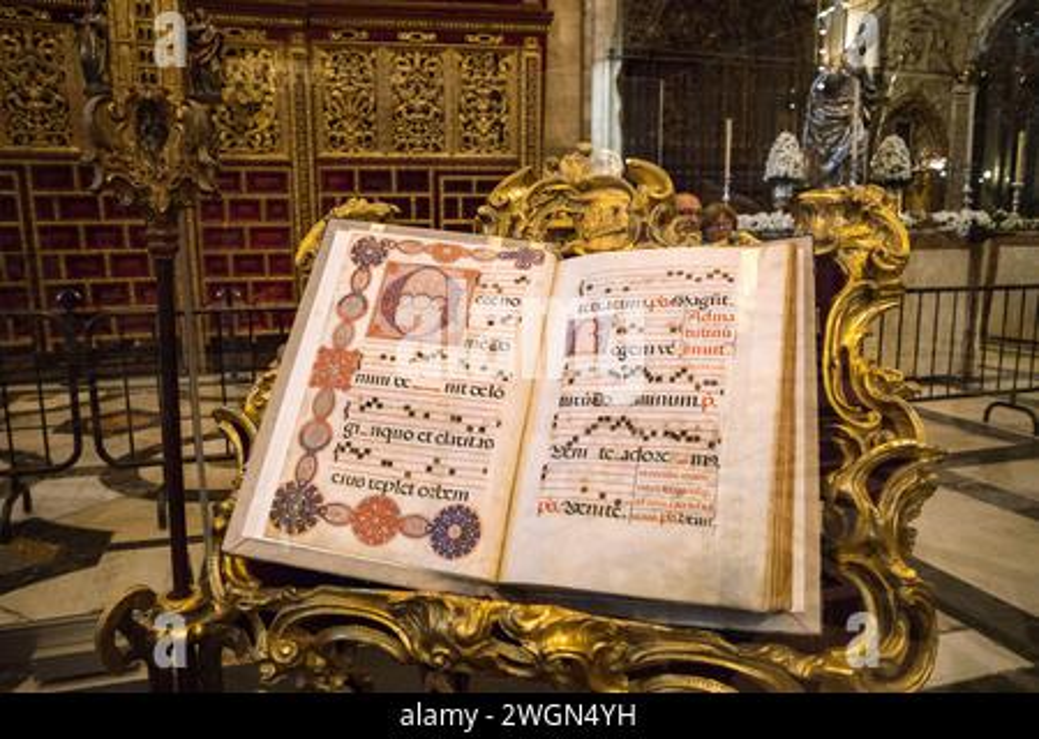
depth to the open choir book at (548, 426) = 1.85 m.
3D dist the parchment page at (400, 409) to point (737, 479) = 0.63 m.
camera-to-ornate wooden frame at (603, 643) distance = 1.70 m.
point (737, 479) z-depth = 1.70 m.
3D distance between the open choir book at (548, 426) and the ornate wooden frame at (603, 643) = 0.40 m.
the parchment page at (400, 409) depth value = 1.90 m.
